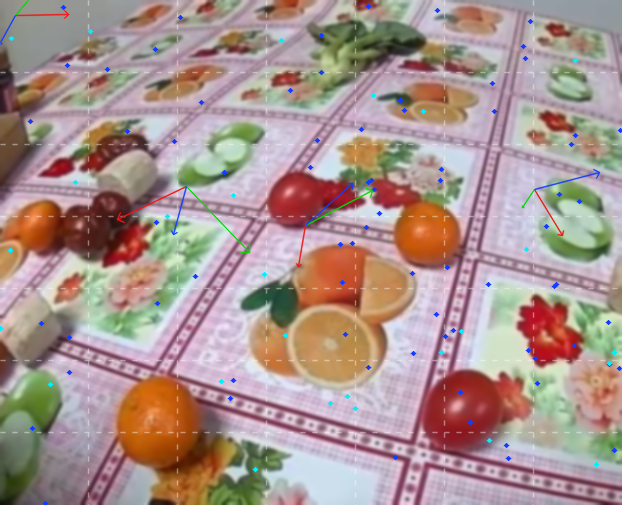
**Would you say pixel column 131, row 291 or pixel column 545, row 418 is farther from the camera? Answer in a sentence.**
Pixel column 131, row 291, it's more distant.

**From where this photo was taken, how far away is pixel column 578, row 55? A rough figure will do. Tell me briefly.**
Somewhere near 50 cm.

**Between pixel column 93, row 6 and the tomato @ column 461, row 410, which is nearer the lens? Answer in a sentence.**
That would be the tomato @ column 461, row 410.

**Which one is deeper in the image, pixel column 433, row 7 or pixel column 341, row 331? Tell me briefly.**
pixel column 433, row 7

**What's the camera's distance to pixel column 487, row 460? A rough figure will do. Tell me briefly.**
Around 18 cm.

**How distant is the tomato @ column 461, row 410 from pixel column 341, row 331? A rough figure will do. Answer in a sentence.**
It's about 8 cm.

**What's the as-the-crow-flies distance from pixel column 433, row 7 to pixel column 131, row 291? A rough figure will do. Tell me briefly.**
About 54 cm apart.

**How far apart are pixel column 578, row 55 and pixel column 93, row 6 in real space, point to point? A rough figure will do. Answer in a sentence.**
I get 174 cm.

